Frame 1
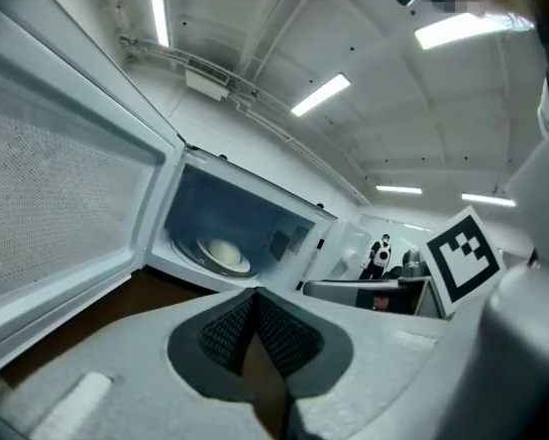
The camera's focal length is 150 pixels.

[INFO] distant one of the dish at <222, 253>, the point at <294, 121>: the point at <294, 121>
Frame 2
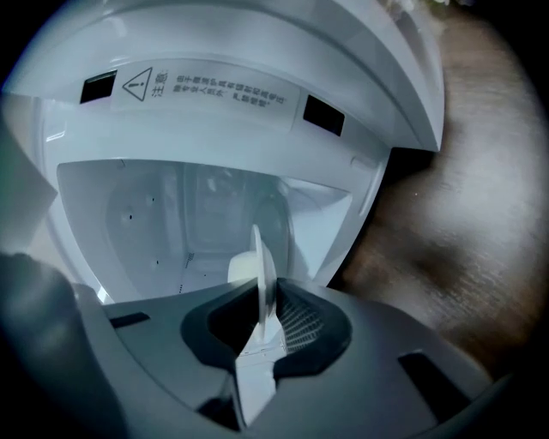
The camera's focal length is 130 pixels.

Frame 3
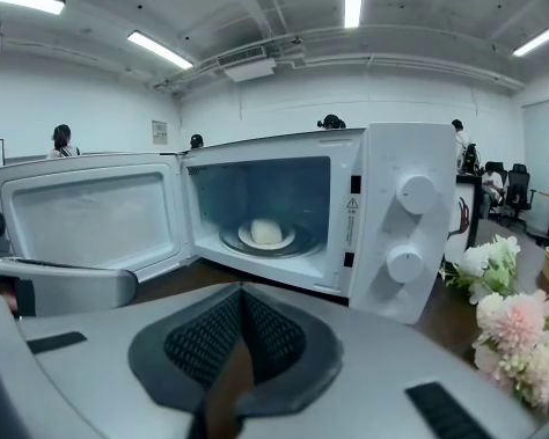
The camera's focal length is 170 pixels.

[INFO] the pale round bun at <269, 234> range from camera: 1 foot
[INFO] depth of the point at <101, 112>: 6 feet
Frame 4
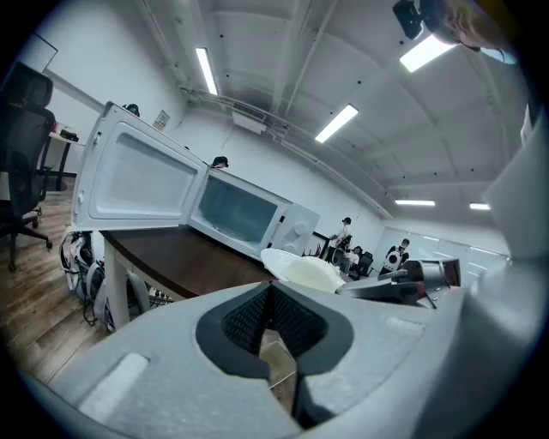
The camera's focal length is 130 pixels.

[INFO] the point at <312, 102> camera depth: 8 feet
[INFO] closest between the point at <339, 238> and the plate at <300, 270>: the plate at <300, 270>
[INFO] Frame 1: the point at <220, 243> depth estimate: 1 foot
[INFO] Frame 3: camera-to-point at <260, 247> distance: 1 foot
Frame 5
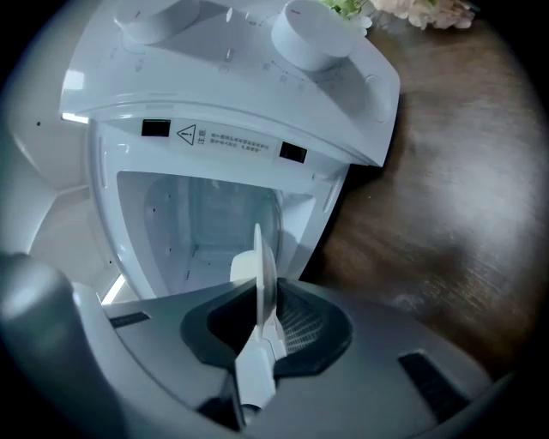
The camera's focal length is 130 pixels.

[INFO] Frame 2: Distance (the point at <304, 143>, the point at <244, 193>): 1 foot
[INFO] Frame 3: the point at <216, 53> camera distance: 8 feet
